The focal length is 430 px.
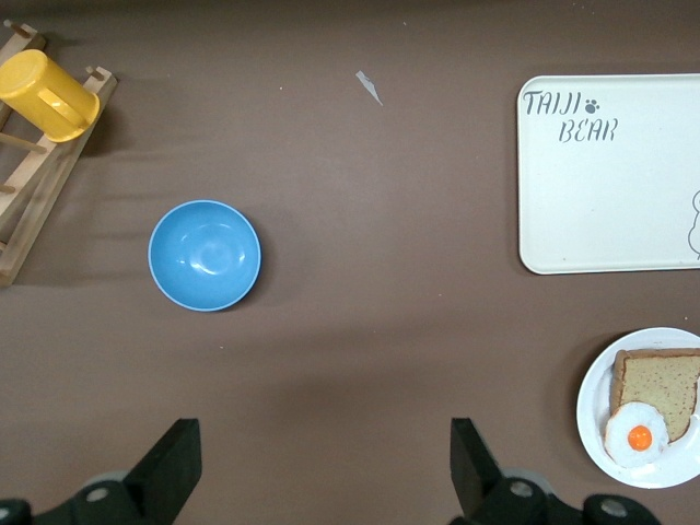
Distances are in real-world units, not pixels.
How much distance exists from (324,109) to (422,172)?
0.153 metres

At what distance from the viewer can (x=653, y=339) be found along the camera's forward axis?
0.560 metres

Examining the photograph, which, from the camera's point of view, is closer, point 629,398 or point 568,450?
point 629,398

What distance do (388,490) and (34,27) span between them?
0.763m

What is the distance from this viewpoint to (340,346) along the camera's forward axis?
1.872 feet

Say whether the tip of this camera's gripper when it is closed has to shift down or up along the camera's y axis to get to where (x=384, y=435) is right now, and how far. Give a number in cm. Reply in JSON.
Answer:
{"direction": "down", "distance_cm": 16.8}

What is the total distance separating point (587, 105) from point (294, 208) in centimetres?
41.8

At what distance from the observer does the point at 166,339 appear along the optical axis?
56.1cm

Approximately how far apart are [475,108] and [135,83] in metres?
0.446

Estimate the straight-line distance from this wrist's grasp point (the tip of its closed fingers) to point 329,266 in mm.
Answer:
406

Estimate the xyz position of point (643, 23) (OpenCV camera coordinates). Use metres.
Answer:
(0.390, -0.328, 0.566)

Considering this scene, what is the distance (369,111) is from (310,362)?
0.343 metres

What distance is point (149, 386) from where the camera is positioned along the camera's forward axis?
56.3 centimetres

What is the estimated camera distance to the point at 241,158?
55.3cm

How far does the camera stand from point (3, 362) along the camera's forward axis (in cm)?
55.4

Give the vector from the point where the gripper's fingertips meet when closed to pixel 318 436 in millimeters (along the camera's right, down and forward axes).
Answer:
(-37, 168, 410)

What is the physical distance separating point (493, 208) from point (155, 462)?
0.531 metres

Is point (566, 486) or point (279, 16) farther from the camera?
point (566, 486)

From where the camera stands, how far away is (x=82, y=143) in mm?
537

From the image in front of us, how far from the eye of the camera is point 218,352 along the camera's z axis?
1.851ft

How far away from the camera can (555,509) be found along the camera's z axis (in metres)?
0.101

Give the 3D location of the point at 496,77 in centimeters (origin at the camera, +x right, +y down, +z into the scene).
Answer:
(19.0, -25.4, 56.2)

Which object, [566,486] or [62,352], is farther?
[566,486]

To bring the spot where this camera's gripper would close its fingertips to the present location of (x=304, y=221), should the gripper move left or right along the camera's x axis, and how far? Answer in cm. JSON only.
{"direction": "left", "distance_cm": 5.4}

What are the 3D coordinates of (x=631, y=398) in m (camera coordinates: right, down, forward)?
(0.365, 0.172, 0.551)
